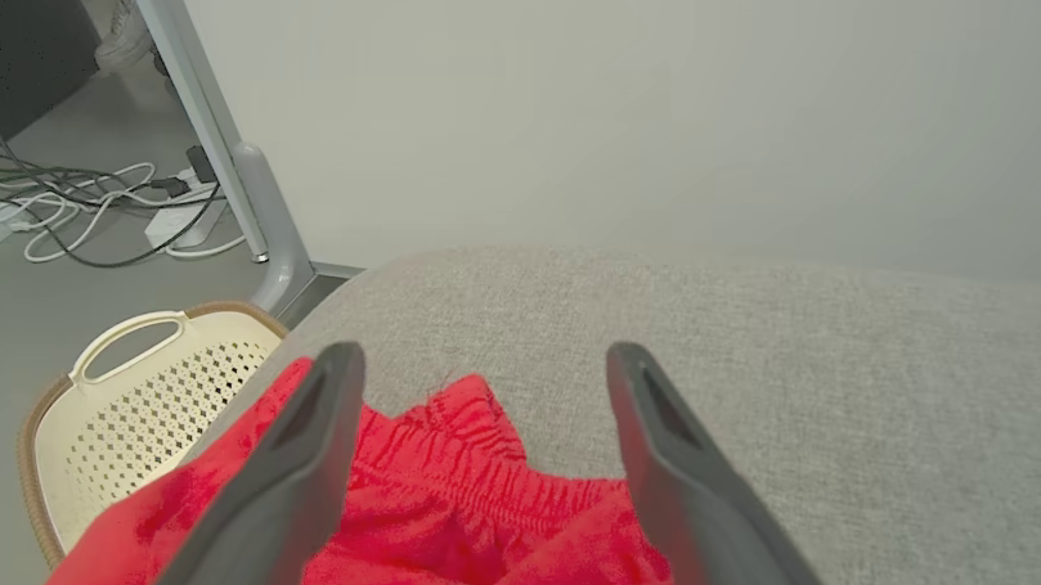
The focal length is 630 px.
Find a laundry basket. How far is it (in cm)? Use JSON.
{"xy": [113, 424], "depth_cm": 62.3}
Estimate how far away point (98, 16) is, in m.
1.702
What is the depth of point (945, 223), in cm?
48.8
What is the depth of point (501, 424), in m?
0.187
